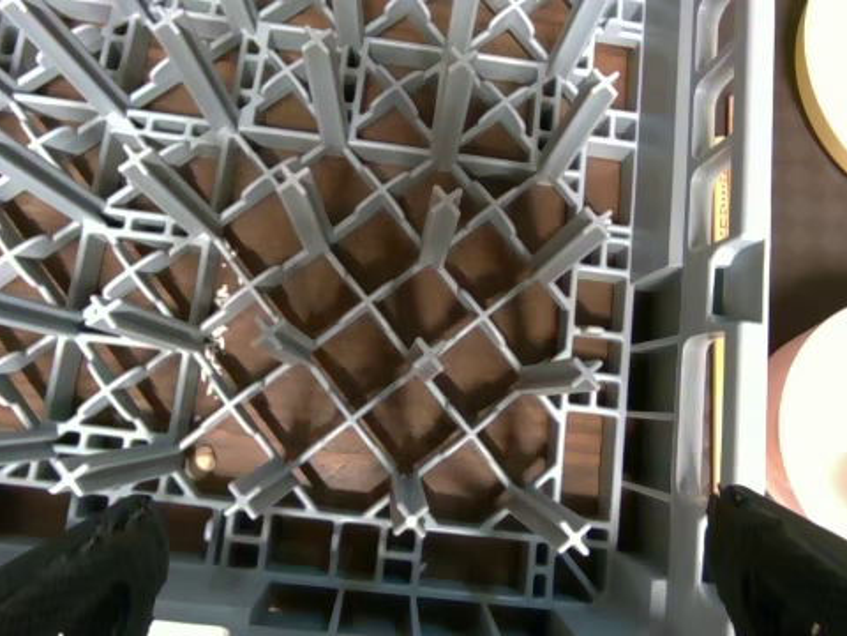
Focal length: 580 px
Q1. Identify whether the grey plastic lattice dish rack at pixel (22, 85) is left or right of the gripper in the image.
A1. left

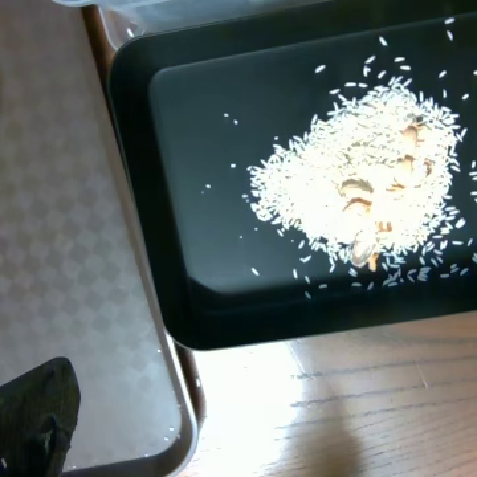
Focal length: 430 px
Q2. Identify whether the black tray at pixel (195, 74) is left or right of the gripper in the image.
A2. left

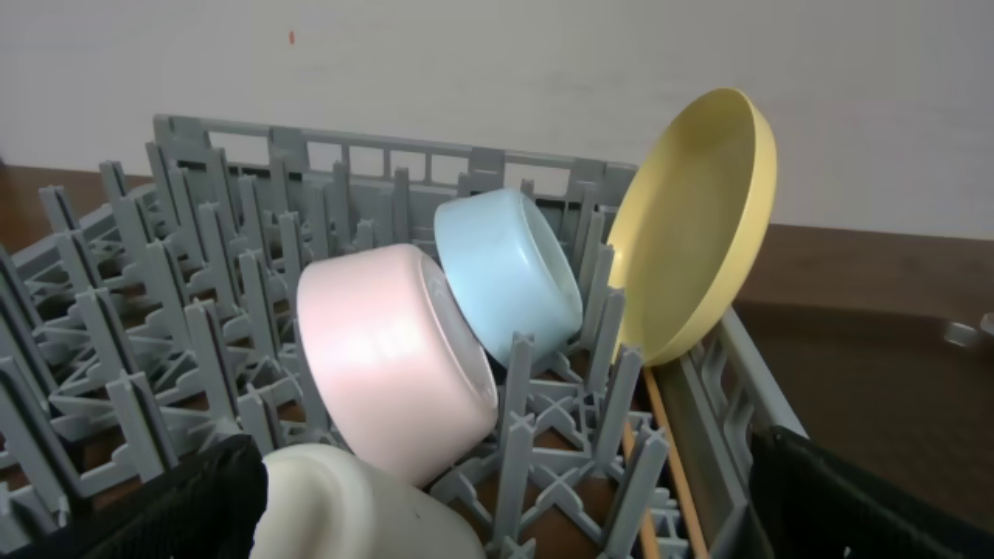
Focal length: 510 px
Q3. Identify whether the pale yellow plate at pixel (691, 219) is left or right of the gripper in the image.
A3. right

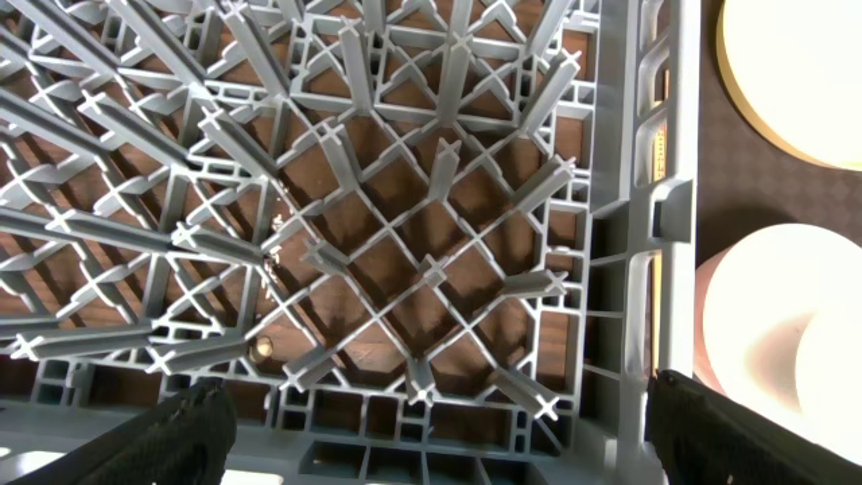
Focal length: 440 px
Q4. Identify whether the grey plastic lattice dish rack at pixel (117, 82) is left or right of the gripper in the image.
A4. left

